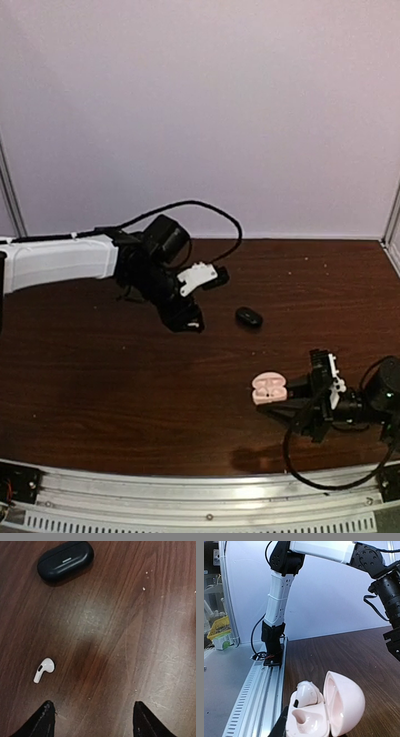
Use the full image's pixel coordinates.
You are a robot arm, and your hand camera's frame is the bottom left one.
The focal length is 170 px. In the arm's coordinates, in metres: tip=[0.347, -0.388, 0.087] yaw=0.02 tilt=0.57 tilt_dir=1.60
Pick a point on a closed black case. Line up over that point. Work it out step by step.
Closed black case: pixel (66, 560)
Where the gripper would land: (94, 683)
Gap right in the picture ≈ -0.029 m
Gap up in the picture ≈ 0.131 m
Picture right, in the arm's axes = (cos(yaw), sin(yaw)) = (cos(0.02), sin(0.02)) = (1.000, 0.020)
Picture up, in the arm's axes = (-sin(yaw), cos(yaw)) = (-0.020, 1.000)
Move = gap right × picture right + gap up × picture up = -0.029 × (1.000, 0.020) + 0.131 × (-0.020, 1.000) = (-0.032, 0.130) m
Goal = tip + move = (0.347, -0.388) + (-0.032, 0.130) = (0.315, -0.258) m
Distance to move = √((-0.032)² + 0.130²) = 0.134 m
Already lined up (within 0.02 m)? 0.134 ≥ 0.02, so no
